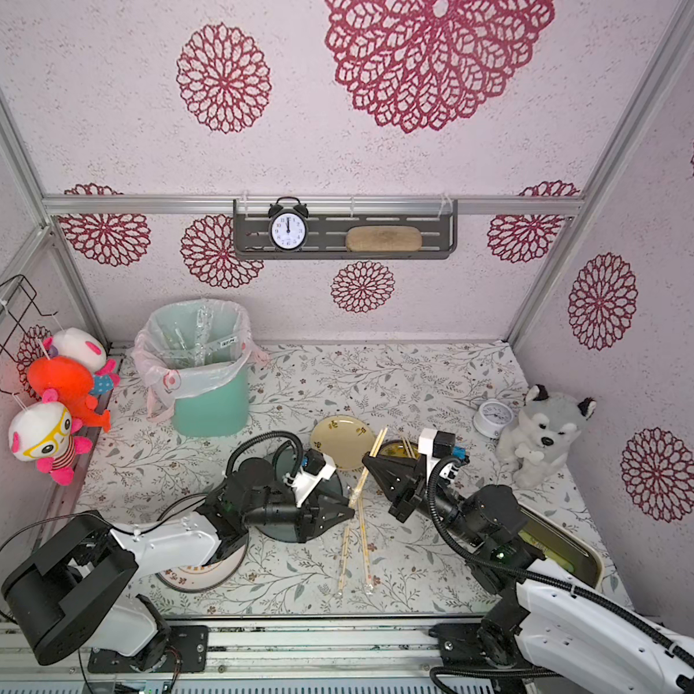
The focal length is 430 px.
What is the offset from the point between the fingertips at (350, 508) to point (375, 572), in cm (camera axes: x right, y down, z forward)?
6.0, 15.1, 8.8
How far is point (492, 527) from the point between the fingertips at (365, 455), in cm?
20.5
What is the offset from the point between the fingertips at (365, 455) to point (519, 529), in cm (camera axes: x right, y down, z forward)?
17.5, 7.3, -13.5
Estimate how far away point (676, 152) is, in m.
0.752
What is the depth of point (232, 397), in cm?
84.1
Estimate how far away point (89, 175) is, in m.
0.910
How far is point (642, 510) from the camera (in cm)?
83.1
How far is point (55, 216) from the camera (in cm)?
96.2
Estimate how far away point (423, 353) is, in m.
1.220
